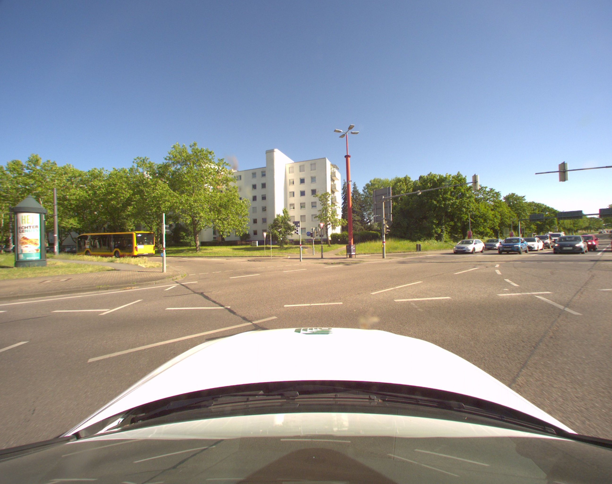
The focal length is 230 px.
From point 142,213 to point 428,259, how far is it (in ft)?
112

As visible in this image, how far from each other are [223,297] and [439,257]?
17.5 m

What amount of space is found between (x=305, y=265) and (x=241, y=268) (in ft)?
14.3

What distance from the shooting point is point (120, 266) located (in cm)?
1703

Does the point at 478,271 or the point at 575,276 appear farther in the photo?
the point at 478,271

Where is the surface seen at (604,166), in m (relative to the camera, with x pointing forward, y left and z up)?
(13.65, -17.52, 4.36)

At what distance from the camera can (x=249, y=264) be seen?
1821 centimetres

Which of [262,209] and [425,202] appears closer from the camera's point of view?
[425,202]

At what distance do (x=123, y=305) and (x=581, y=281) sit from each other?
46.4ft

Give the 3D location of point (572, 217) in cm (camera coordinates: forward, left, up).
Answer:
(5621, -6428, 562)

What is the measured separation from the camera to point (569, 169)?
14.4 m

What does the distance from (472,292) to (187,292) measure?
908 centimetres

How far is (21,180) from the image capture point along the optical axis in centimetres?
3359

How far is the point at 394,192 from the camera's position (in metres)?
59.8

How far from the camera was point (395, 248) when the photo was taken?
3343 centimetres

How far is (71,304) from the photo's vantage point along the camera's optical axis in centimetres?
683

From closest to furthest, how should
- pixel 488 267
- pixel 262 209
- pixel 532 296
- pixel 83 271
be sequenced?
pixel 532 296 → pixel 488 267 → pixel 83 271 → pixel 262 209

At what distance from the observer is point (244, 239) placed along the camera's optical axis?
178 ft

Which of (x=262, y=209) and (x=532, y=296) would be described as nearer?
(x=532, y=296)

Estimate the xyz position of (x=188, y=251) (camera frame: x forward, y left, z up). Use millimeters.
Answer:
(42474, 22566, -1897)

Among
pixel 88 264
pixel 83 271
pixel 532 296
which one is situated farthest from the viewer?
pixel 88 264

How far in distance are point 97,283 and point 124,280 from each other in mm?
969

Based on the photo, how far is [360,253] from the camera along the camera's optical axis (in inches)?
1156
